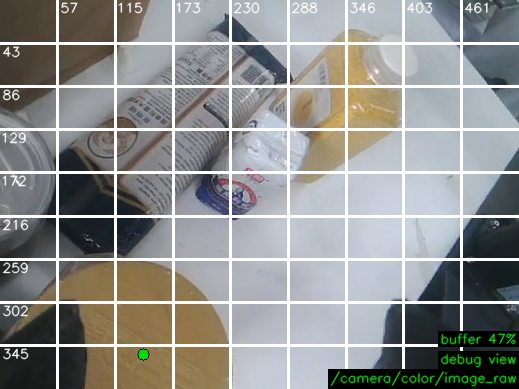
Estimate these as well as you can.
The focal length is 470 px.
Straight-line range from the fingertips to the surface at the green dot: three inches.
